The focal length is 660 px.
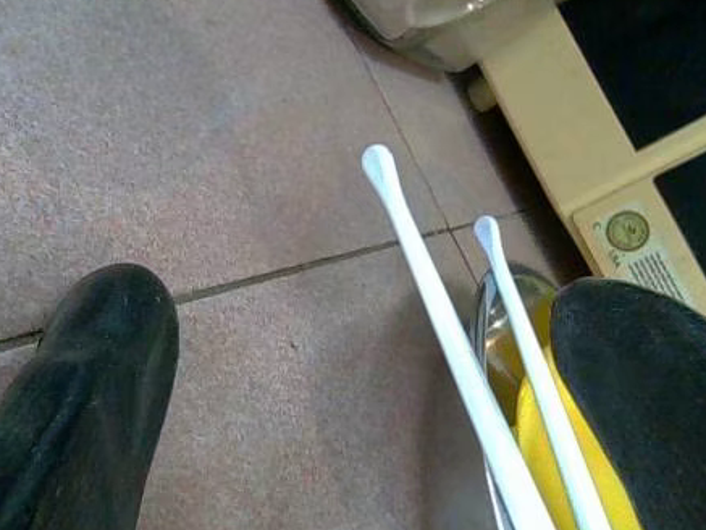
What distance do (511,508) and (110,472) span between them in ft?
0.260

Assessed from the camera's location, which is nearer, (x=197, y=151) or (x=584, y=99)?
(x=197, y=151)

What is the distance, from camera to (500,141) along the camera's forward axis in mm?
360

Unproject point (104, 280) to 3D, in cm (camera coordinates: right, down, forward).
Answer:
(-3.5, 0.2, 9.2)

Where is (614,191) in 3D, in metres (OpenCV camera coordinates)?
(0.121, -0.034, 0.308)

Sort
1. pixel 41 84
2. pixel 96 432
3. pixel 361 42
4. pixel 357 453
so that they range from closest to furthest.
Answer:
pixel 96 432
pixel 41 84
pixel 357 453
pixel 361 42

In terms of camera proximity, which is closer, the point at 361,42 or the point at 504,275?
the point at 504,275

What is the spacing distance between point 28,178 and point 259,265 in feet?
0.180

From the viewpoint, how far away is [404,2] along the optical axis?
9.54 inches

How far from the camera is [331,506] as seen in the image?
0.134 metres

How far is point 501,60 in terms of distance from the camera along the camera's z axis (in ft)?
1.056

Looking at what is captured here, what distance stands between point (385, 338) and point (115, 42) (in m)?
0.098

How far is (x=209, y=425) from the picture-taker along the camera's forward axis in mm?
118

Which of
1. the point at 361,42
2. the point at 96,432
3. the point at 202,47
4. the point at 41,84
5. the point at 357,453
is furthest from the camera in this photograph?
the point at 361,42

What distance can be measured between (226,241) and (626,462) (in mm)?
92

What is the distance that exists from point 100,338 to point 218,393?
4.8cm

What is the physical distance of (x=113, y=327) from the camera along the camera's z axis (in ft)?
0.268

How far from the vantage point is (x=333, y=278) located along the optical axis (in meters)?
0.172

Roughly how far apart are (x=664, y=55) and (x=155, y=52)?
0.231 meters

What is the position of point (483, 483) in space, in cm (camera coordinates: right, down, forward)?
(2.9, 4.8, 14.3)

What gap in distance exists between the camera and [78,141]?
12.2 centimetres

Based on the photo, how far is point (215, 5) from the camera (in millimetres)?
184

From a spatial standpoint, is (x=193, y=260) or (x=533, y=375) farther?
(x=533, y=375)
